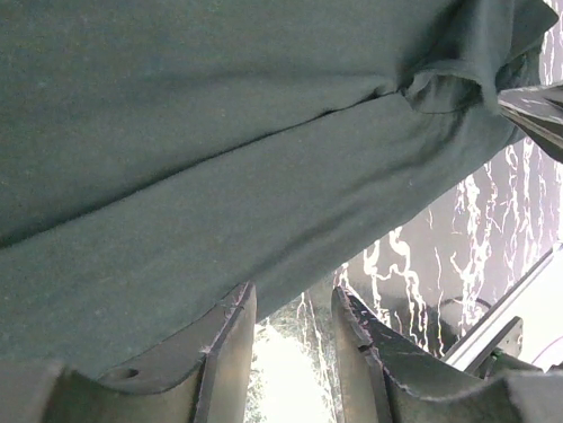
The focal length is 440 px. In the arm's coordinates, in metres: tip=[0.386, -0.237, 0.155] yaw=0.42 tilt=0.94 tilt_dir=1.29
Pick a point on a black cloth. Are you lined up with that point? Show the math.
Black cloth: at (163, 135)
Spot straight below the gripper: (134, 235)
Gap right in the picture: about 0.019 m
Gap up in the picture: about 0.056 m
Picture right, in the arm's axes = (cos(yaw), sin(yaw)) = (cos(0.42), sin(0.42)) = (0.913, 0.408)
Picture up, in the arm's axes = (-sin(yaw), cos(yaw)) = (-0.408, 0.913)
Move = gap right * picture right + gap up * picture up = 0.019 * (0.913, 0.408) + 0.056 * (-0.408, 0.913) = (-0.006, 0.059) m
Target = tip + move = (0.386, -0.237) + (-0.006, 0.059) = (0.380, -0.178) m
Length of the move = sqrt((-0.006)^2 + 0.059^2) = 0.059 m
Lined up (within 0.02 m)? 0.059 >= 0.02, so no
